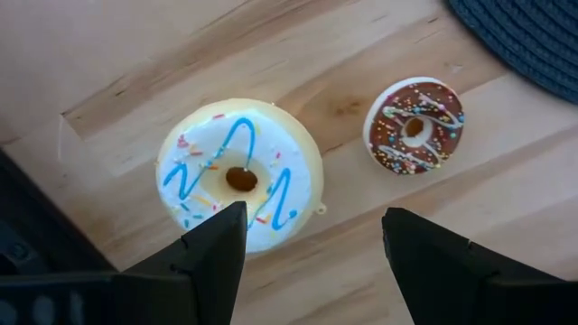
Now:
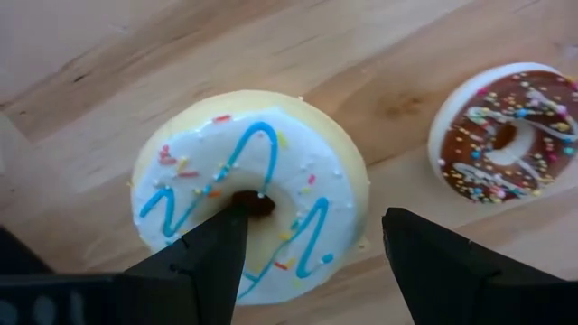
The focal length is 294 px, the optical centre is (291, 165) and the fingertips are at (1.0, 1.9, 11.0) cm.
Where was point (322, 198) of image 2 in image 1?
[286, 169]
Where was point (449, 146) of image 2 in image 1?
[374, 134]
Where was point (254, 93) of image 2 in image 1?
[240, 100]
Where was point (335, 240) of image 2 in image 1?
[297, 199]
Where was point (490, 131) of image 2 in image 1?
[399, 122]
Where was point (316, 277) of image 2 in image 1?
[286, 229]
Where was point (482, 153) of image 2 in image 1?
[397, 139]
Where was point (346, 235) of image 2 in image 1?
[305, 196]
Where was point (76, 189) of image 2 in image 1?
[113, 173]
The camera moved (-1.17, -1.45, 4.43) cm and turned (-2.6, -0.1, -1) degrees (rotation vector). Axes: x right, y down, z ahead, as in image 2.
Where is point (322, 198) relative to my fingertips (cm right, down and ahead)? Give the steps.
In image 1: (286, 169)
Lens distortion: small
Without the rotation = (286, 169) rotated by (2.6, 0.1, 1) degrees = (287, 156)
Parallax in y = 156 - 198 = -42 px
Pixels from centre = 156 - 165 = -9 px
Depth = (focal length * move down - pixels from centre * move ahead) / parallax = (294 * (-1.45) - (-9) * 4.43) / (-42) = (-426.3 - (-39.87)) / (-42) = -386.43 / (-42) = 9.2 cm
Right of the camera = (x - centre x) * depth / focal length = (322 - 291) * 9.2 / 294 = 1.0 cm
Down from the camera = (y - centre y) * depth / focal length = (198 - 165) * 9.2 / 294 = 1.0 cm
Offset = (right, down, depth) - fingertips = (1.0, 1.0, 9.2) - (1.0, 1.9, 11.0) = (0.0, -0.9, -1.8) cm
Would the fingertips close on that exact spot? maybe
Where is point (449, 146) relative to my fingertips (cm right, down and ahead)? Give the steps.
In image 1: (374, 134)
Lens distortion: small
Without the rotation = (374, 134) rotated by (2.6, 0.1, 1) degrees = (376, 122)
Parallax in x = 376 - 449 = -73 px
Pixels from centre = 376 - 291 = 85 px
Depth = (focal length * move right - pixels from centre * move ahead) / parallax = (294 * (-1.17) - 85 * 4.43) / (-73) = (-343.98 - 376.55) / (-73) = -720.53 / (-73) = 9.9 cm
Right of the camera = (x - centre x) * depth / focal length = (449 - 291) * 9.9 / 294 = 5.3 cm
Down from the camera = (y - centre y) * depth / focal length = (146 - 165) * 9.9 / 294 = -0.6 cm
Offset = (right, down, depth) - fingertips = (5.3, -0.6, 9.9) - (1.0, 1.9, 11.0) = (4.3, -2.5, -1.1) cm
Would the fingertips close on that exact spot? no
